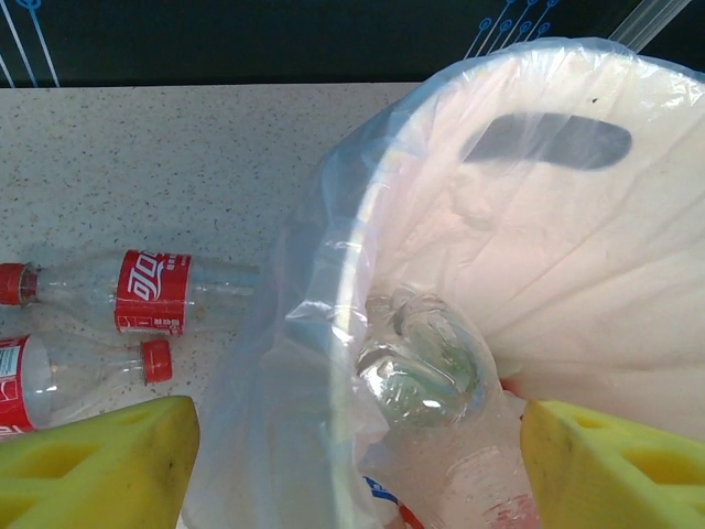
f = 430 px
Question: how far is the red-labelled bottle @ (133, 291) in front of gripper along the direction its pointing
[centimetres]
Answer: 18.6 cm

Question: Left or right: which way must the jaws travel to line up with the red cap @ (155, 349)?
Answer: left

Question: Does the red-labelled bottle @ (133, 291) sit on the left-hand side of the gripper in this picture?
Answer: yes

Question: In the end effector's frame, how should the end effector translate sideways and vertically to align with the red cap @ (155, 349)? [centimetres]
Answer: left by 14.4 cm and down by 12.0 cm

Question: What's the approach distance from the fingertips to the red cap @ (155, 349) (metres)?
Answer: 0.172 m

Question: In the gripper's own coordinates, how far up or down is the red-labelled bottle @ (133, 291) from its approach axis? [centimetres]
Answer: down by 7.9 cm

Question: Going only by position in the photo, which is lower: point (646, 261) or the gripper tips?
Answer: the gripper tips

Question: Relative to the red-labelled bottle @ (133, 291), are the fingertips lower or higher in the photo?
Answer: lower

